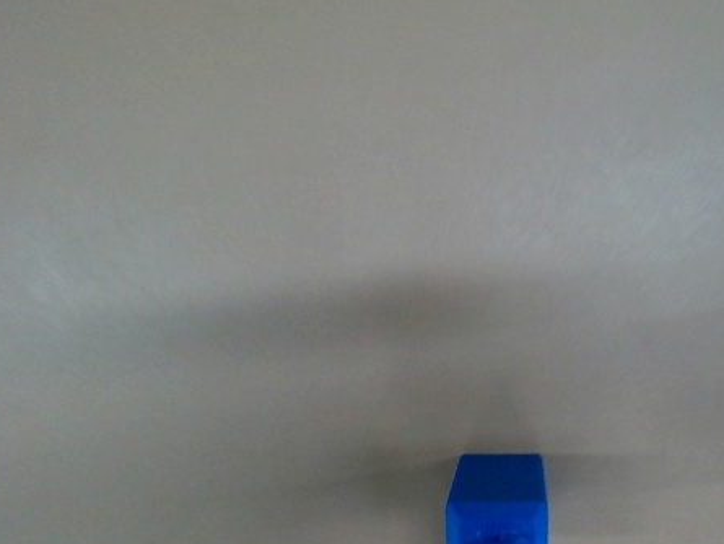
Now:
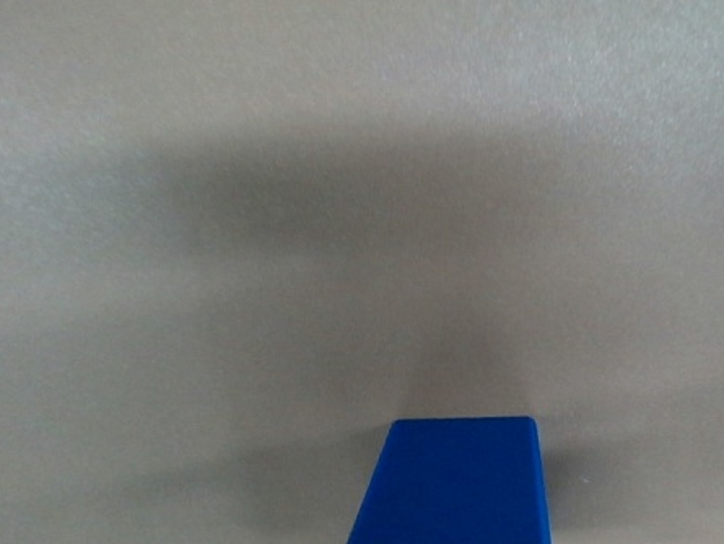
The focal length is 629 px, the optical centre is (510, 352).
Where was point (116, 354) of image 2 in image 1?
[311, 410]
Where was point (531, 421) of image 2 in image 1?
[539, 456]
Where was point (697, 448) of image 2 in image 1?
[636, 476]
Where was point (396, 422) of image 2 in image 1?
[463, 455]
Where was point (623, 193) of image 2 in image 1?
[590, 331]
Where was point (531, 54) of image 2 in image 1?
[542, 262]
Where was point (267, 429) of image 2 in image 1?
[389, 456]
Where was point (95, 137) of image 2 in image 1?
[319, 297]
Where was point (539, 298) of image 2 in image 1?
[545, 386]
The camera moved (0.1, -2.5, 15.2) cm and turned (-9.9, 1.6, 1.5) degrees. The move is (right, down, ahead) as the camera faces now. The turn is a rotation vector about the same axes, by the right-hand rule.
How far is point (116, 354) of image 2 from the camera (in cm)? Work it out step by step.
Same point in image 1: (311, 410)
Lens distortion: small
Corrected for the turn = (311, 410) rotated by (9.9, -1.6, -1.5) degrees = (292, 307)
Parallax in x = 292 - 116 = 176 px
Pixels from centre = 292 - 510 = -218 px
Depth = (focal length × move right - pixels from centre × move ahead) / parallax = (629 × 0.1 - (-218) × 15.2) / 176 = (62.9 - (-3313.6)) / 176 = 3376.5 / 176 = 19.2 cm
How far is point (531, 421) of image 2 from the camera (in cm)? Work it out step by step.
Same point in image 1: (539, 456)
Lens distortion: small
Corrected for the turn = (539, 456) rotated by (9.9, -1.6, -1.5) degrees = (522, 346)
Parallax in y = 346 - 421 = -75 px
Pixels from centre = 346 - 352 = -6 px
Depth = (focal length × move down - pixels from centre × move ahead) / parallax = (629 × (-2.5) - (-6) × 15.2) / (-75) = (-1572.5 - (-91.2)) / (-75) = -1481.3 / (-75) = 19.8 cm
